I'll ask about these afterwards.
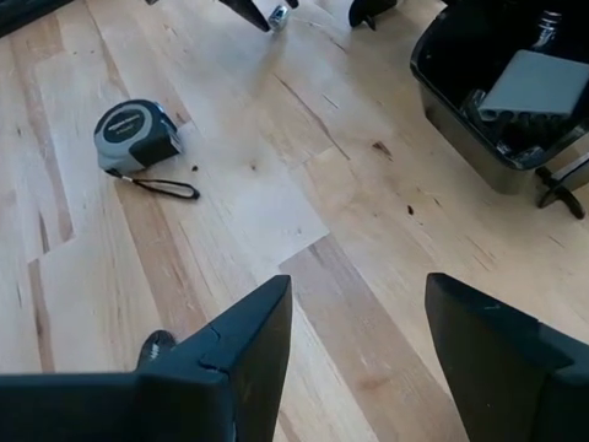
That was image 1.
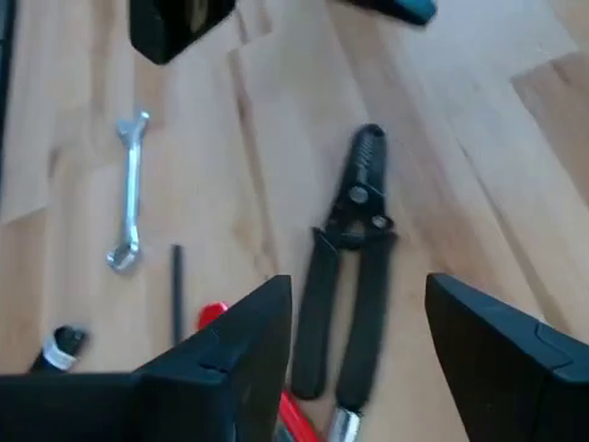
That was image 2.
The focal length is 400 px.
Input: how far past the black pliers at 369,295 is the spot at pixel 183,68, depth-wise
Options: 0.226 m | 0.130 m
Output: 0.130 m
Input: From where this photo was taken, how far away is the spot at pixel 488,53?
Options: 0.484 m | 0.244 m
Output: 0.244 m
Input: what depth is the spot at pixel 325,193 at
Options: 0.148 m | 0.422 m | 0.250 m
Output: 0.250 m
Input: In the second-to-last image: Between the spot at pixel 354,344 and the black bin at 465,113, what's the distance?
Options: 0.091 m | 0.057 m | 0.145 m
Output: 0.145 m
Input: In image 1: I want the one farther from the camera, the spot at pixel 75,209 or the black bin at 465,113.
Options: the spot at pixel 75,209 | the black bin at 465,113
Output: the spot at pixel 75,209
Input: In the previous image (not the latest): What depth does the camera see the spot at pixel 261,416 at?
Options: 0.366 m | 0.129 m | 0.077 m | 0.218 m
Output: 0.077 m
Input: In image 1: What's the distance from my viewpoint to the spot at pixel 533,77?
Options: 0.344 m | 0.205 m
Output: 0.205 m
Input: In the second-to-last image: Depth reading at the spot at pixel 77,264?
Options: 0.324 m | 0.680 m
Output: 0.324 m
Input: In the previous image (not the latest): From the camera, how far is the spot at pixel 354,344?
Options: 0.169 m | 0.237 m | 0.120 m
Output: 0.237 m
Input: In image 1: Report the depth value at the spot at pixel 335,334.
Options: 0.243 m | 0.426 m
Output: 0.243 m
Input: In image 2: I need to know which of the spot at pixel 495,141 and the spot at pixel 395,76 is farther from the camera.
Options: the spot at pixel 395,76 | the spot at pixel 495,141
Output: the spot at pixel 395,76
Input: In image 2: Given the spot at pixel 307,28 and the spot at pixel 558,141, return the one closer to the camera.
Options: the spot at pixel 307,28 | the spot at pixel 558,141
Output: the spot at pixel 558,141
